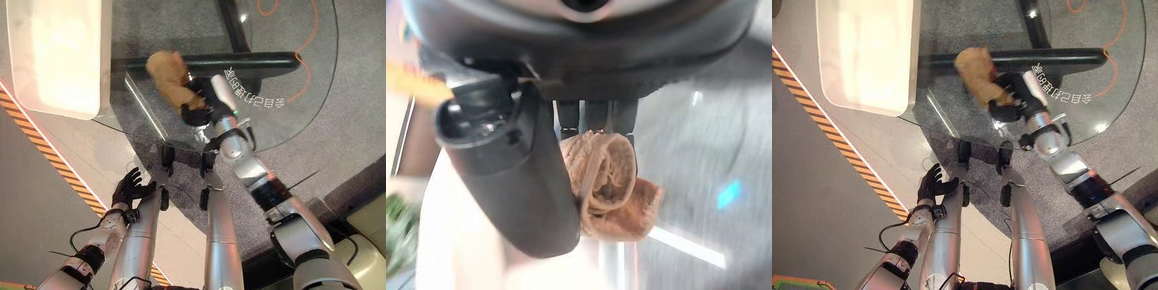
camera depth of pixel (635,78) ... 6.1 centimeters
range to pixel (704,39) ... 4.9 centimeters
pixel (514,222) camera depth ... 7.8 centimeters
